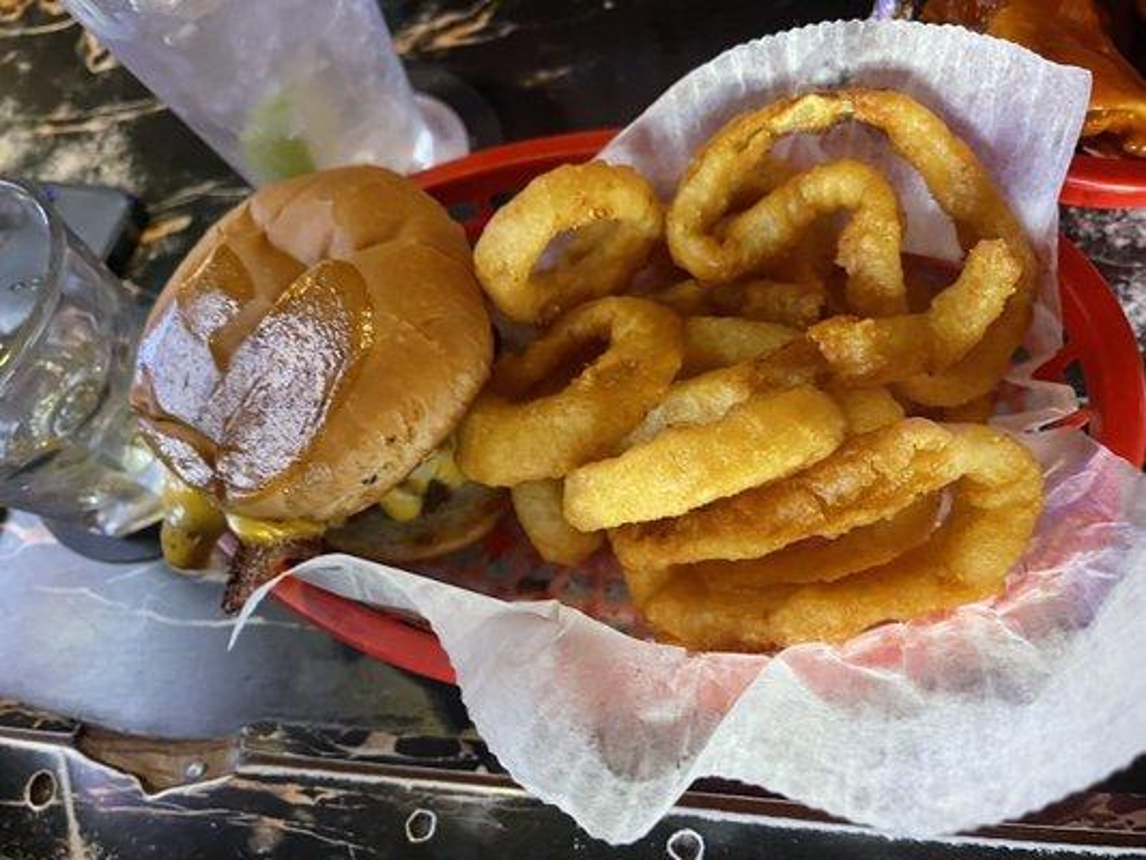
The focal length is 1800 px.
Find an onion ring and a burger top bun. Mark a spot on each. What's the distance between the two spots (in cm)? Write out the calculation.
Onion ring: at (876, 590), depth ≈ 49.5 cm
Burger top bun: at (312, 345), depth ≈ 51.8 cm
Difference in the image plane ≈ 17.2 cm
Depth difference = 51.8 - 49.5 = 2.3 cm
Total distance = sqrt(difference in the image plane^2 + depth difference^2) = sqrt(17.2^2 + 2.3^2) = 17.4 cm
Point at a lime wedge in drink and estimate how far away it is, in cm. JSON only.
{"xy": [274, 142], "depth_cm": 64.4}
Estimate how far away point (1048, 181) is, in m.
0.540
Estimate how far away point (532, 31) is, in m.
0.733
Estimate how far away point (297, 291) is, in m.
0.526
